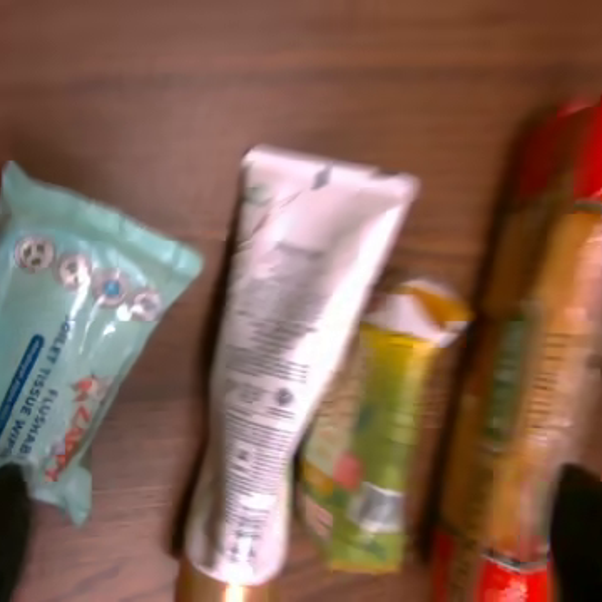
Input: The gripper must shift which way to line up with the teal wipes packet @ (87, 275), left or right?
1) right 2) left
Output: 2)
Input: Which way, and how far, should the hand shift sideways to be centered on the white tube @ (325, 208)?
Output: right: 20 mm
Input: Along the gripper's own up/down axis, how far is the white tube @ (325, 208) from the gripper's pointing line?
Output: up: 4 mm
Input: Could you estimate how far the white tube @ (325, 208) is from the camera?
1) 377 mm 2) 241 mm 3) 920 mm 4) 589 mm
Output: 2)
Input: Teleop check — nudging the hand 300 mm forward, would it still be short of the teal wipes packet @ (87, 275)?
1) Yes 2) No
Output: 2)
